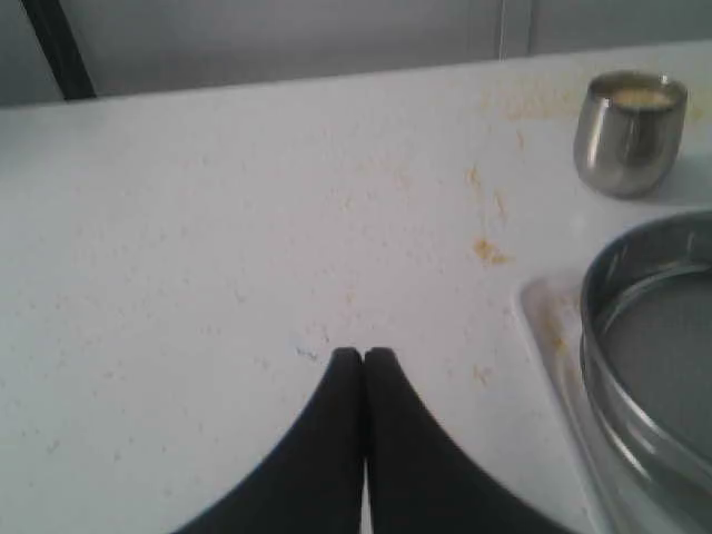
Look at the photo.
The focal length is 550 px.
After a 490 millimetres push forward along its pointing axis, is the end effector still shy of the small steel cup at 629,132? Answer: No
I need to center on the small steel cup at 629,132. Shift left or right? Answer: Right
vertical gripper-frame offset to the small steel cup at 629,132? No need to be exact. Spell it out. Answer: Seven millimetres up
